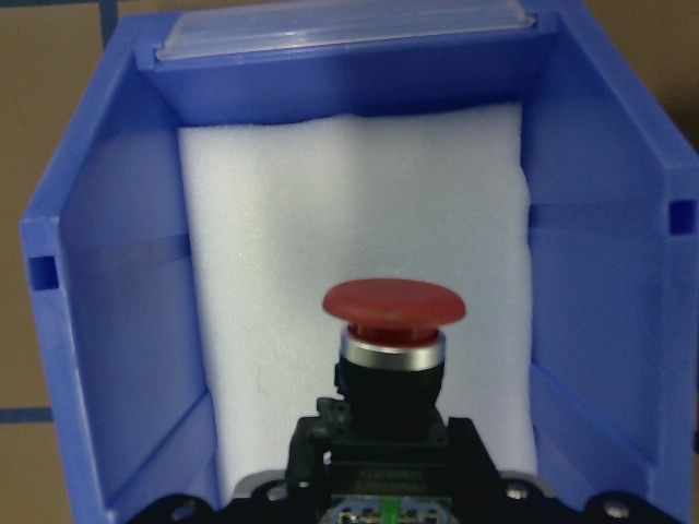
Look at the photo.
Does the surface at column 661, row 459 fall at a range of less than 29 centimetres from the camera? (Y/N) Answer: Y
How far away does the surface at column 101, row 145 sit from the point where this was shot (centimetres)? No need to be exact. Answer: 18 centimetres
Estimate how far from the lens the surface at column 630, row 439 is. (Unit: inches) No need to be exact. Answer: 7 inches
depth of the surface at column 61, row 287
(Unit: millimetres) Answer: 153 millimetres
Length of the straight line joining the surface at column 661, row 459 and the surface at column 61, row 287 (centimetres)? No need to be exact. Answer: 19 centimetres
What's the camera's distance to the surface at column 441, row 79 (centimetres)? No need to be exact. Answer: 23 centimetres
